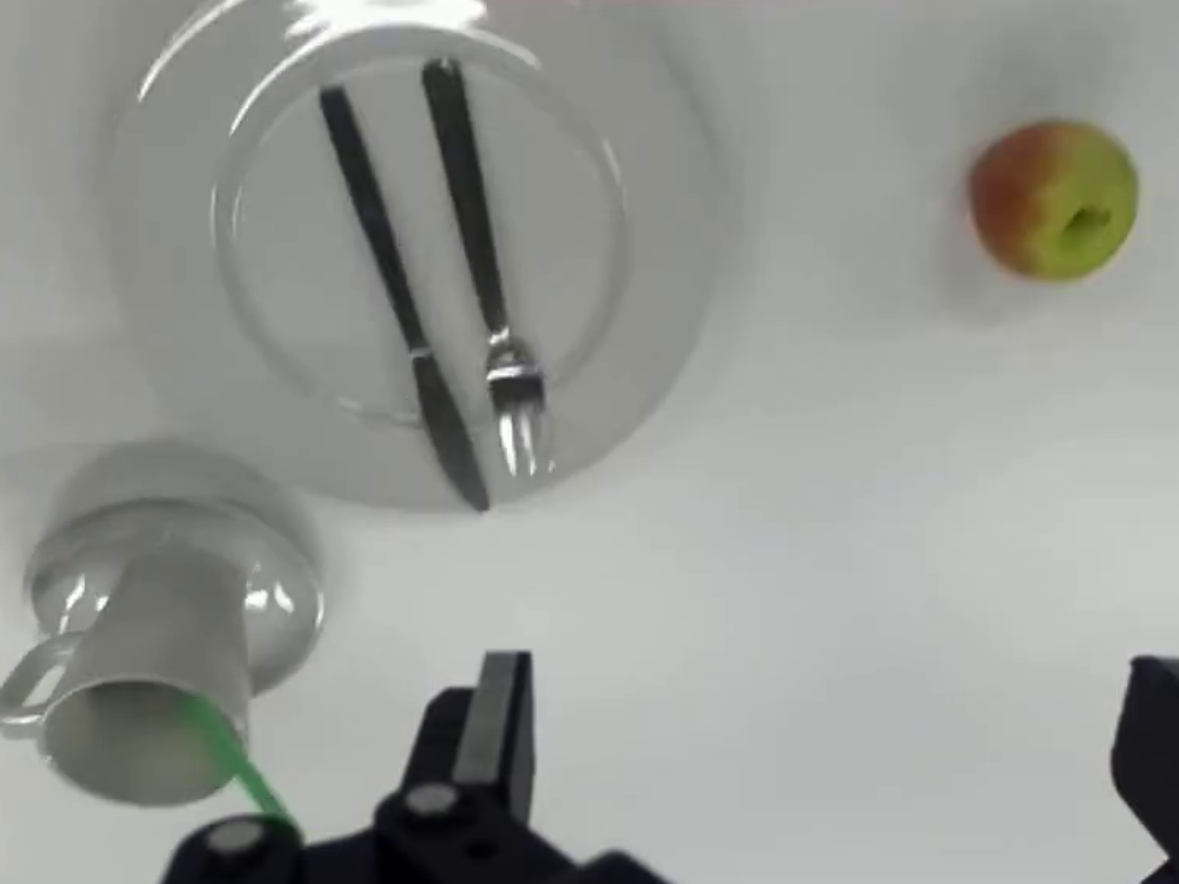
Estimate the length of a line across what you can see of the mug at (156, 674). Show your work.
Real span ≈ 12.2 cm
Opposite edges: (77, 784), (233, 567)
Apparent span = √((233 − 77)² + (784 − 567)²) = 267 px
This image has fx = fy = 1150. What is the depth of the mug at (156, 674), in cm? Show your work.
Distance = focal length × real span ÷ apparent span = 1150 × 12.2 ÷ 267 = 52.5 cm
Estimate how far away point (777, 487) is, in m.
0.62
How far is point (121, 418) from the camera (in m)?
0.53
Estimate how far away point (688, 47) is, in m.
0.49
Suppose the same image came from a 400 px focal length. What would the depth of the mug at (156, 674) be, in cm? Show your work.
Distance = focal length × real span ÷ apparent span = 400 × 12.2 ÷ 267 = 18.3 cm
